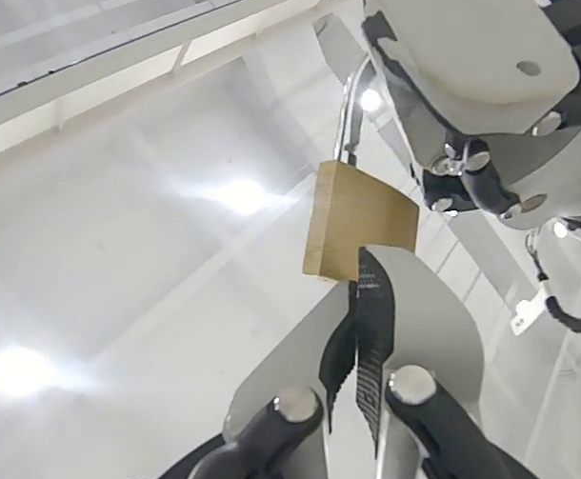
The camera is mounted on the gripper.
If I'm looking through this camera, how far away is point column 216, row 124? Reply in plain English. Looking through the camera, point column 216, row 124 is about 177.2 inches away.
Answer this for the image: point column 477, row 158 closer to the camera than point column 470, row 70? (Y/N) N
Which of point column 570, row 396 and point column 398, row 87 is at the greater distance from the camera? Reply in plain English. Between point column 570, row 396 and point column 398, row 87, the one lying at greater depth is point column 570, row 396.
